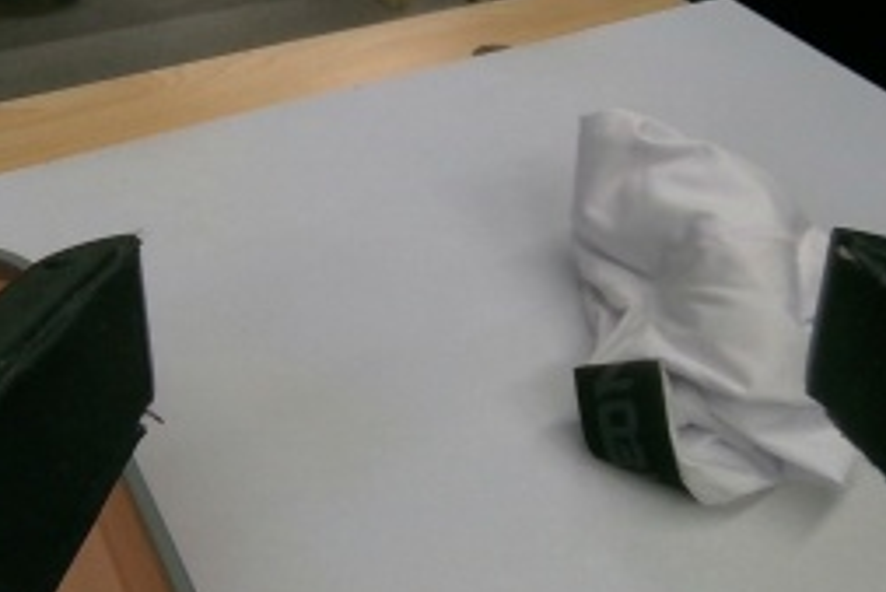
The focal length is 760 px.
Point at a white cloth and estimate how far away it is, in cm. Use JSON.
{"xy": [702, 253], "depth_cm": 33.1}
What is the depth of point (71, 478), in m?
0.074
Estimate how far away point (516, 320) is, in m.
0.377
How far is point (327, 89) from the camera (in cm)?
53.7
